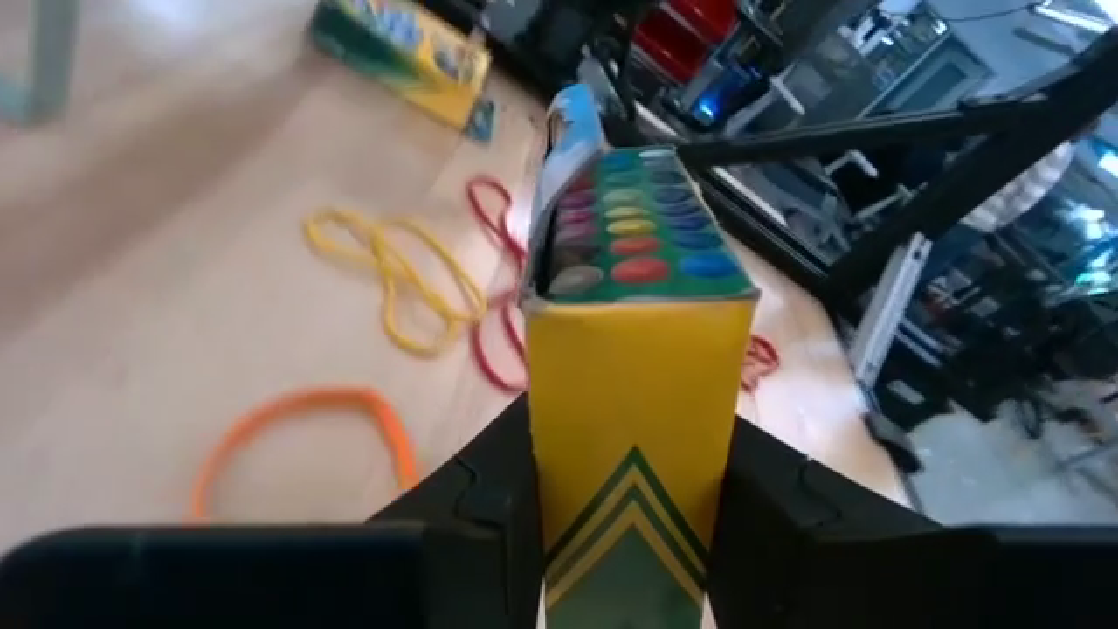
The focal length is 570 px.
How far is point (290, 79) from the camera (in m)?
0.280
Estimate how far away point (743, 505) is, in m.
0.072
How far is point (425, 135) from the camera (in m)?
0.321
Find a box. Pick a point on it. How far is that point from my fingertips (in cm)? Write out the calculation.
Where the fingertips would meet: at (616, 418), depth ≈ 11.0 cm
Box: at (638, 294), depth ≈ 6.4 cm
Ahead = object depth − fingertip depth = 6.4 − 11.0 = -4.6 cm
Right of the fingertips ≈ -0.2 cm
Down from the fingertips ≈ -2.2 cm
Distance = √(ahead² + right² + down²) = √((-4.6)² + (-0.2)² + (-2.2)²) = 5.1 cm
